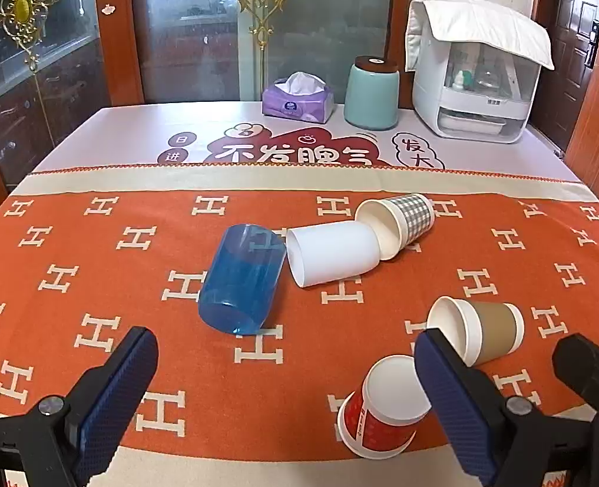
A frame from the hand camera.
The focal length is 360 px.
Relative to the camera, the point at 414,5 sits at a depth of 62 centimetres.
The estimated depth of the point at 177,156 from the camera is 62 centimetres.
The straight-line distance between the point at 315,418 and the point at 542,319 is 31 centimetres.
Measured from the camera, the point at 315,418 is 30 centimetres away.
The image puts the point at 528,186 at a depth of 60 centimetres.
